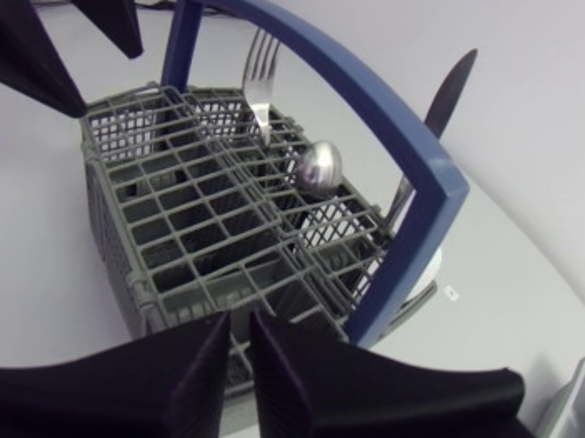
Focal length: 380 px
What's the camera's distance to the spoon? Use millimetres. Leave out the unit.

211

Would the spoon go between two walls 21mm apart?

no

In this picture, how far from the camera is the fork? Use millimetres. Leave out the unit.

217

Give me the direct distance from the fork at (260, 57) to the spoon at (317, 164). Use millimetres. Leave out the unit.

75

